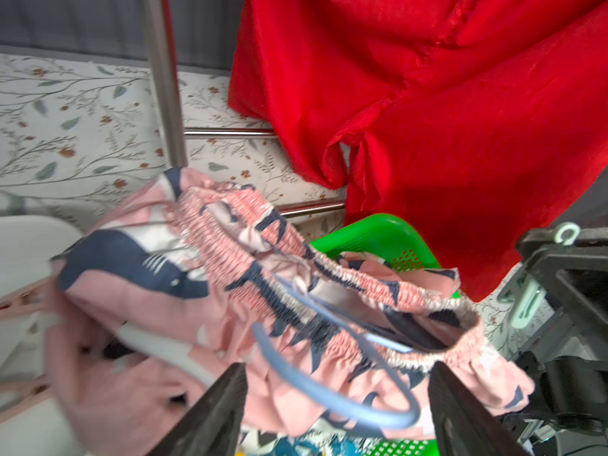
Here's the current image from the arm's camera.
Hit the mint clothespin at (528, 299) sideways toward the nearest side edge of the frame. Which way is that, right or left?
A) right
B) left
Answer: A
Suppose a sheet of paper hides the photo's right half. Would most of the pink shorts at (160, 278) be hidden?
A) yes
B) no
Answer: B
